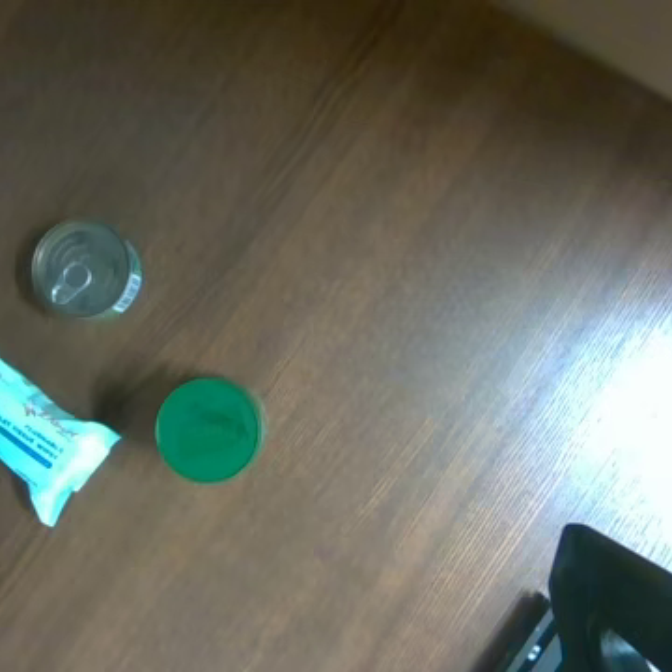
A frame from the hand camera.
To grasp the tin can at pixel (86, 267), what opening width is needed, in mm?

80 millimeters.

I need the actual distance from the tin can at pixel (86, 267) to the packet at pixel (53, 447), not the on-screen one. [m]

0.132 meters.

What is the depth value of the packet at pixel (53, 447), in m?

0.436 meters.

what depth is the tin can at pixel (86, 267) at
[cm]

44.7 centimeters.

